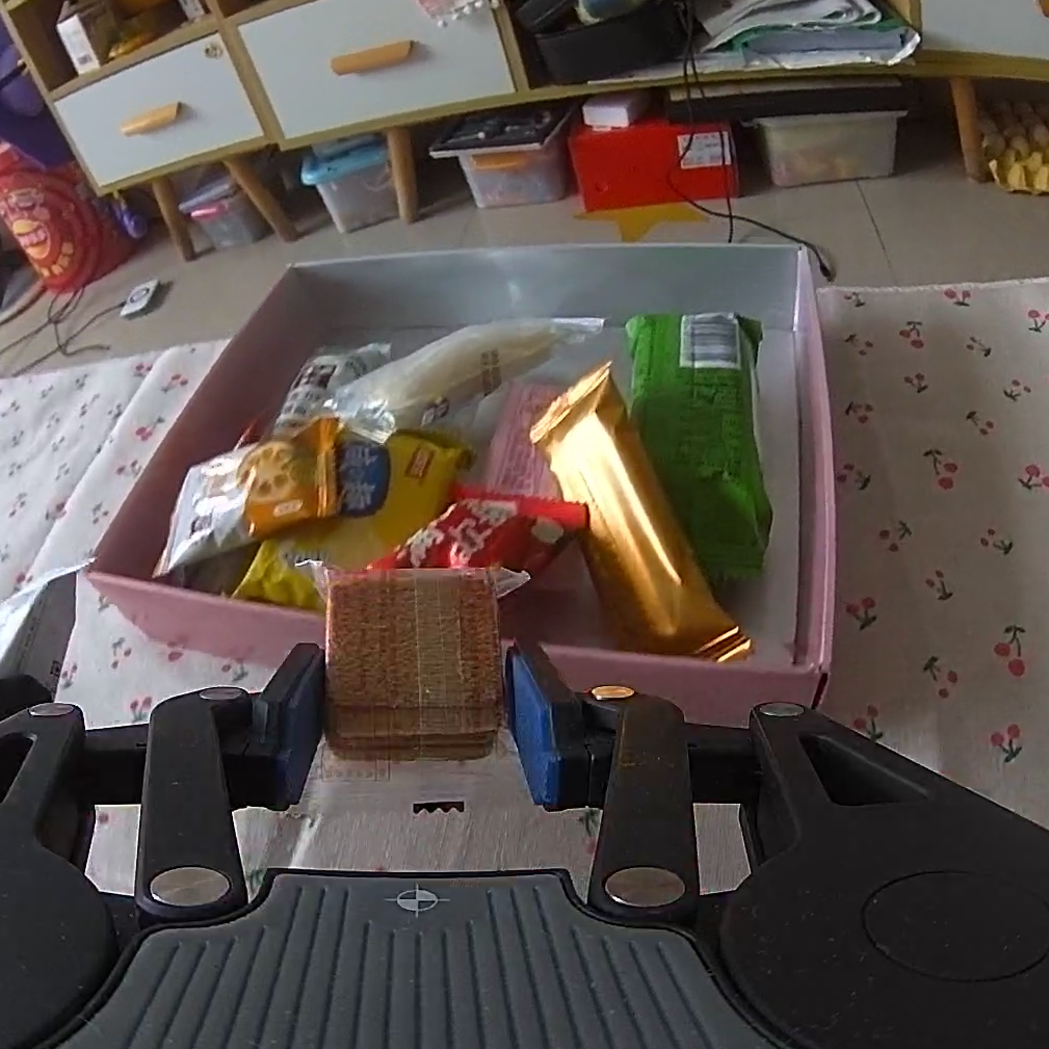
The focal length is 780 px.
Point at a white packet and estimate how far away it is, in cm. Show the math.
Pixel: (460, 368)
Edges: (450, 334), (482, 399)
Apparent size = √((482 − 450)² + (399 − 334)²) = 72 px
Actual size ≈ 2.9 cm
Depth = focal length × actual size ÷ apparent size = 780 × 2.9 ÷ 72 = 31.4 cm
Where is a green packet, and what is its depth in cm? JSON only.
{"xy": [690, 363], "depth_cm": 25.0}
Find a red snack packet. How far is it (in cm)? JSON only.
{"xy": [482, 527], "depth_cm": 21.8}
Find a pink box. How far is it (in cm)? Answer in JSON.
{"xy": [414, 297], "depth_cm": 36.5}
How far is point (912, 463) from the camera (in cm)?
24.5
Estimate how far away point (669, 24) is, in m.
0.808
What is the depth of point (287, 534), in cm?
24.7
